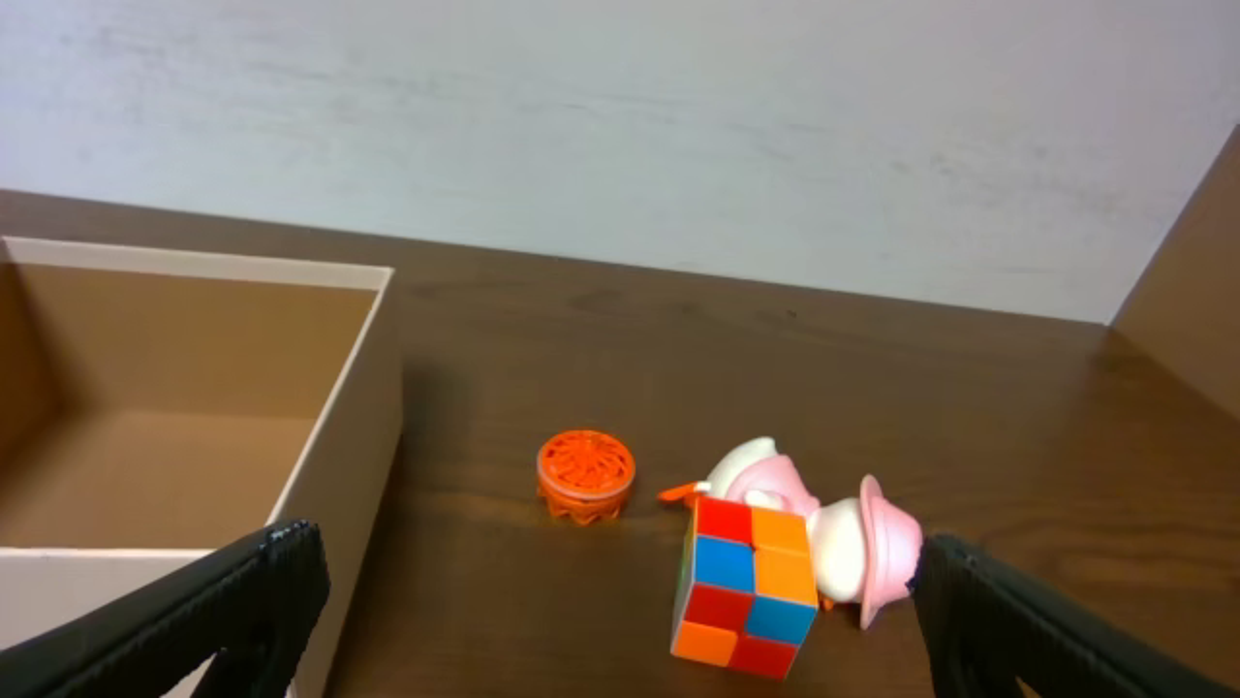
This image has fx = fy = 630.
i need the depth for the colour cube
Roughly is fine. about 25 centimetres
2 centimetres of clearance, enough for the orange disc? no
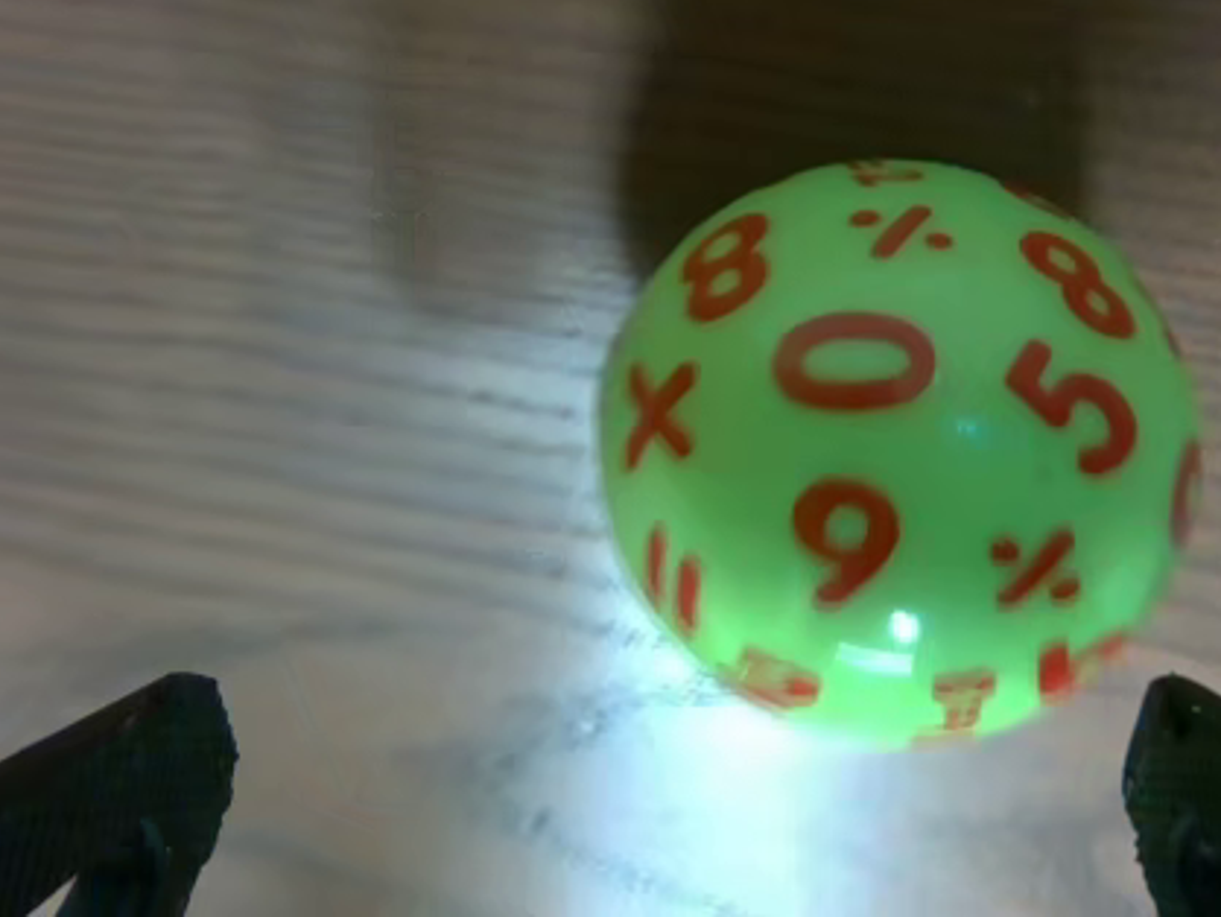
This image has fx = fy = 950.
i need the depth for the light green ball
Roughly is fine. about 8 centimetres
10 centimetres of clearance, enough for the light green ball? yes
